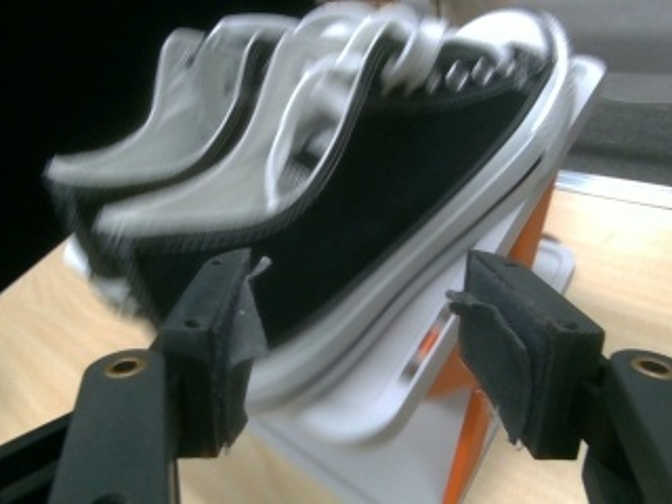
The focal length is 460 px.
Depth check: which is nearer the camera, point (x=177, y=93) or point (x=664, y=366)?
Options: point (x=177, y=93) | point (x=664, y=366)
point (x=664, y=366)

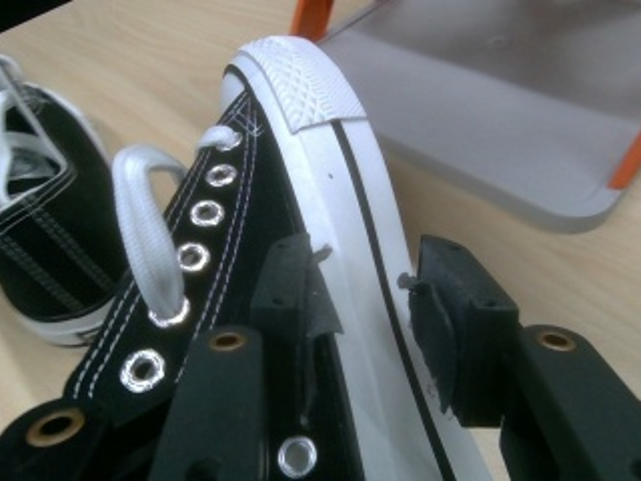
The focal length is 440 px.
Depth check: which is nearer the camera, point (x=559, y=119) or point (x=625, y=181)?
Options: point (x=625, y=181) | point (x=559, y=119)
point (x=625, y=181)

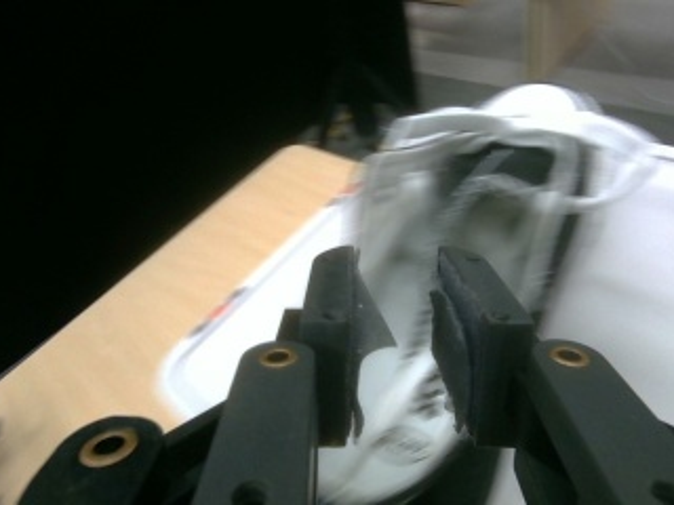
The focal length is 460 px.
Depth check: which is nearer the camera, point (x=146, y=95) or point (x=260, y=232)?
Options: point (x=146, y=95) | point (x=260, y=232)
point (x=260, y=232)

